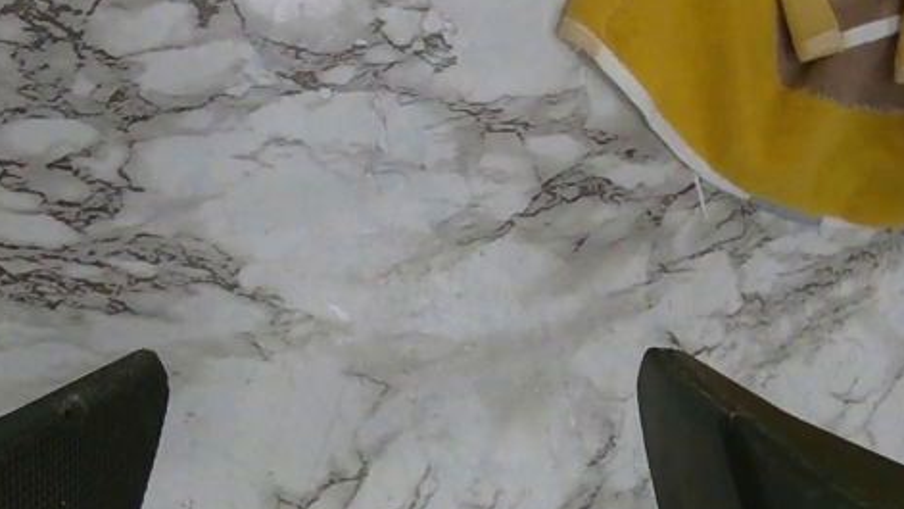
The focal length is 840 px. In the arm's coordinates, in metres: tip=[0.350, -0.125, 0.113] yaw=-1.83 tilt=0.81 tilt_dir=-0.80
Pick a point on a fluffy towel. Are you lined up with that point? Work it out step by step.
Fluffy towel: at (843, 143)
Going straight down, the gripper lands at: (244, 265)
Error right in the image ≈ 0.228 m
Error up in the image ≈ 0.028 m
Image right, in the arm's axes = (cos(yaw), sin(yaw)) = (cos(-1.83), sin(-1.83)) = (-0.256, -0.967)
Image up, in the arm's axes = (-sin(yaw), cos(yaw)) = (0.967, -0.256)
Move = error right × image right + error up × image up = 0.228 × (-0.256, -0.967) + 0.028 × (0.967, -0.256) = (-0.031, -0.228) m
New position = tip + move = (0.350, -0.125) + (-0.031, -0.228) = (0.319, -0.353) m
Distance to move = √((-0.031)² + (-0.228)²) = 0.230 m
Lined up (within 0.02 m)? 0.230 ≥ 0.02, so no
